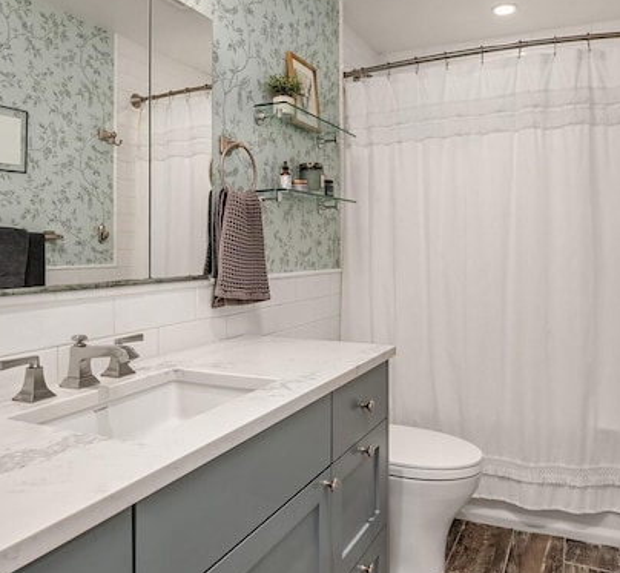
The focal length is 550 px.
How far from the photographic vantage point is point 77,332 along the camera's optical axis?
1.34m

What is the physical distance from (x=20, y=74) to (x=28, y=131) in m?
0.12

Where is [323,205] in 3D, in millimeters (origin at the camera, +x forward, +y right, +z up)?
(2495, 65, 366)

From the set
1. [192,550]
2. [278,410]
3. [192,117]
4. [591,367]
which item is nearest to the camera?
[192,550]

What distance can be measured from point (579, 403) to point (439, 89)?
4.93 ft

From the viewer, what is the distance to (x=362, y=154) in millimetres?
2639

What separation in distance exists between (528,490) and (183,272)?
1754mm

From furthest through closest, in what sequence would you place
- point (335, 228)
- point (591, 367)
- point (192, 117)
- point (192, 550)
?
point (335, 228) → point (591, 367) → point (192, 117) → point (192, 550)

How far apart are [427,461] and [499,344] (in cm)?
71

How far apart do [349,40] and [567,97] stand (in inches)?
44.9

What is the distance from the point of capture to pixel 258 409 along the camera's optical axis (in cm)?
103

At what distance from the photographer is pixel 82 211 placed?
1.37 meters

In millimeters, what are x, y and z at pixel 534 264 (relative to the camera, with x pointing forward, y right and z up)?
(2300, 966, 92)

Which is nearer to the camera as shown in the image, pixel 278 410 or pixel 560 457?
pixel 278 410

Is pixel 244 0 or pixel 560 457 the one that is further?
pixel 560 457

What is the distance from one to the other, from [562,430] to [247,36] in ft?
6.55

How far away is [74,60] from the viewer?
133 cm

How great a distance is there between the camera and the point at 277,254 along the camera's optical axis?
7.11 feet

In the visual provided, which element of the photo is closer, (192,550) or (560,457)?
(192,550)

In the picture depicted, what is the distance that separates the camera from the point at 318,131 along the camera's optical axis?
7.77 feet

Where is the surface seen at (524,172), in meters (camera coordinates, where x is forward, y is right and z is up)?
(2.31, 0.92, 0.49)

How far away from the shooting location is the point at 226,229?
5.71 ft

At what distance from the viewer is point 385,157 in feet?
8.48
